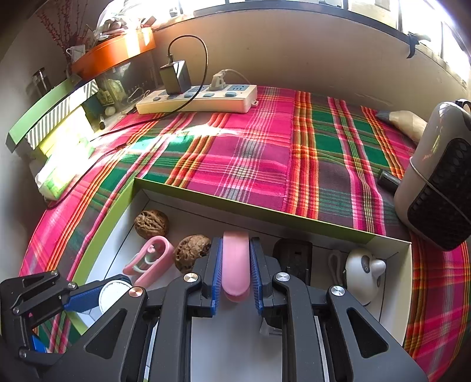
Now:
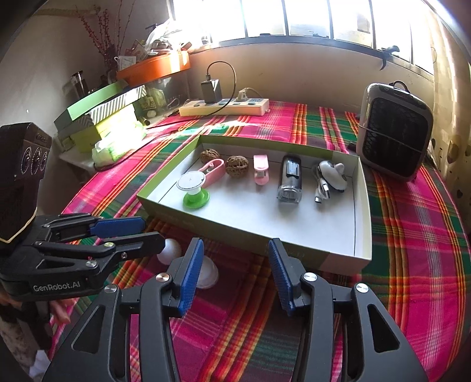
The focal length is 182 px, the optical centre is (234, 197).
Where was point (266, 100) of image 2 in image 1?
[253, 88]
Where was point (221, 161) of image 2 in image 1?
[167, 243]
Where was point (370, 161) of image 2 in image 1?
[414, 227]
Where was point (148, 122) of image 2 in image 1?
[103, 126]
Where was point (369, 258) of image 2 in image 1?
out of view
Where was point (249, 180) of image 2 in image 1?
hidden
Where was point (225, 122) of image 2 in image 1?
[190, 127]
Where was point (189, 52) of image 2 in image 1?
[154, 28]
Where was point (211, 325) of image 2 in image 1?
out of view
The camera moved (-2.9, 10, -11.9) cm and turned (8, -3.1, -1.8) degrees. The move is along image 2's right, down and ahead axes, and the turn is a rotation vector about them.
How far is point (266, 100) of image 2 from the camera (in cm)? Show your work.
Same point in image 1: (253, 88)
Lens distortion: too large to triangulate
Depth ≈ 41.3 cm
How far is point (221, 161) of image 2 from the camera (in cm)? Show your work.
Same point in image 1: (167, 243)
Lens distortion: too large to triangulate
Depth ≈ 24.3 cm
